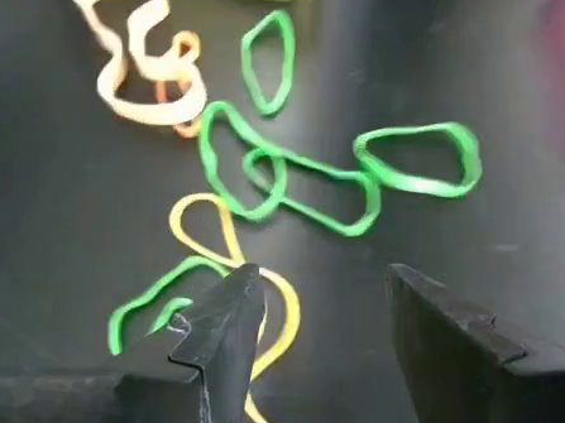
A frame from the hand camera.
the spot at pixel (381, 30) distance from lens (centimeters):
27.9
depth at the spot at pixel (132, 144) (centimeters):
22.8
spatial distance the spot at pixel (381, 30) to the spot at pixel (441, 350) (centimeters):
25.5
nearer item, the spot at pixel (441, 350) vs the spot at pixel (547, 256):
spot at pixel (441, 350)
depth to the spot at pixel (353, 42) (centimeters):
27.2
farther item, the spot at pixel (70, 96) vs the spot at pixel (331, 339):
spot at pixel (70, 96)
